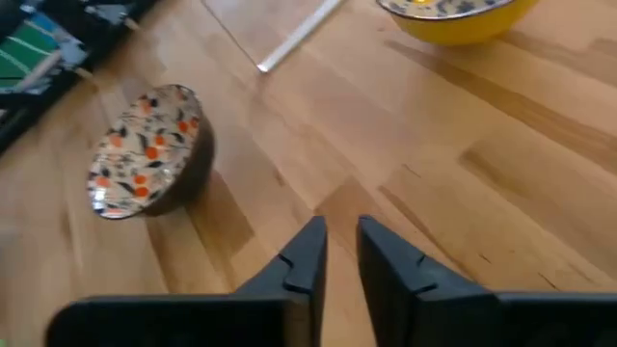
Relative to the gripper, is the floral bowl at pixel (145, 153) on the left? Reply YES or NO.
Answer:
YES
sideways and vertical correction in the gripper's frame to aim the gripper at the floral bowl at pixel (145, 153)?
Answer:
left by 172 mm / down by 30 mm
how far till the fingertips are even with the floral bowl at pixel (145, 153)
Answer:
188 mm
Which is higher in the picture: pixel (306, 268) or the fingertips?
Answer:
the fingertips
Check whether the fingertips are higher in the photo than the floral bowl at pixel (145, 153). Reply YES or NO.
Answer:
NO
